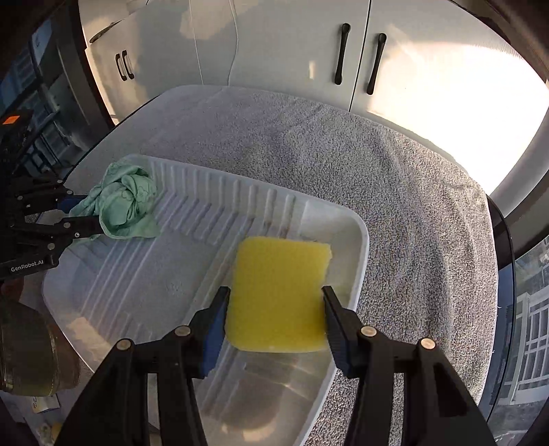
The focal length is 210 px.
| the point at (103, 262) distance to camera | 15.9 centimeters. |
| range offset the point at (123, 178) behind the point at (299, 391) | 2.3 centimeters. |
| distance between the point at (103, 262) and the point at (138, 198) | 8.5 centimeters. |
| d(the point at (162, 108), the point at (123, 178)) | 27.6 centimeters. |
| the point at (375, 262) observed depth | 16.3 centimeters. |
